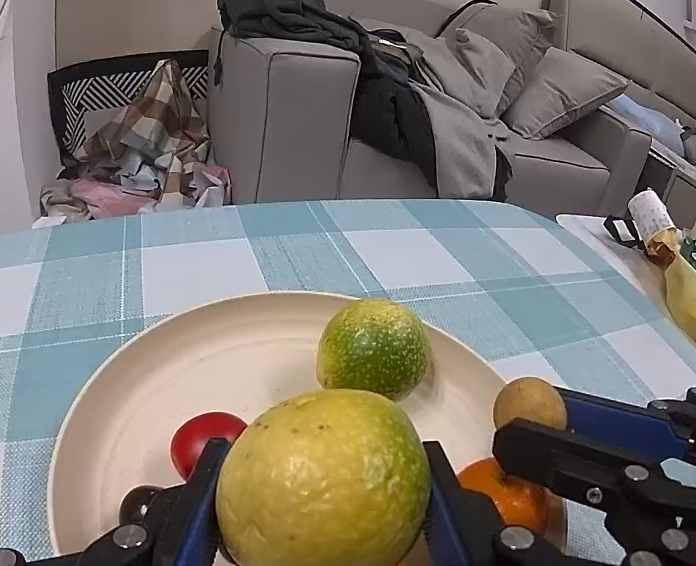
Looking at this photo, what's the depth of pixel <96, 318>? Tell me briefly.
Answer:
The camera is 222 millimeters from pixel <96, 318>.
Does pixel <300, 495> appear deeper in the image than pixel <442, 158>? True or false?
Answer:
false
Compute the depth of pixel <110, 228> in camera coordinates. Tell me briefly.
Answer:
Maybe 300 millimeters.
